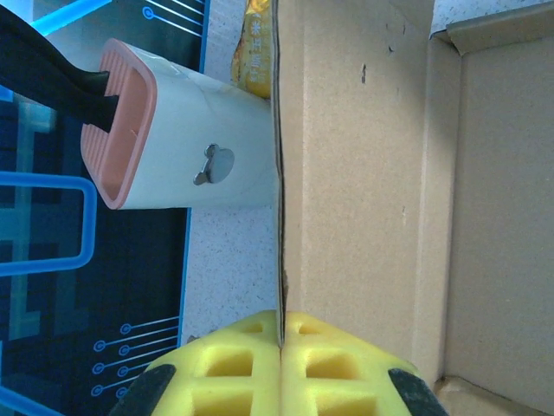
Query: how far apart the dark handle near column 52, row 74 and the box near column 502, row 217
I need it in millimeters. Roughly is fine.
Result: 366 mm
Query: Find the depth of the box near column 502, row 217. I need it in millimeters. Roughly is fine.
Result: 254 mm
Query: The dark handle near column 52, row 74 — depth, in millimeters? Roughly is fine.
Result: 262 mm
Query: What depth would a depth sensor at the camera report for the spot at column 354, row 390, in millimeters? Roughly is fine.
Result: 57 mm
Query: What's the range from the camera to the spot at column 271, row 328, in millimeters? Roughly is fine.
Result: 79 mm
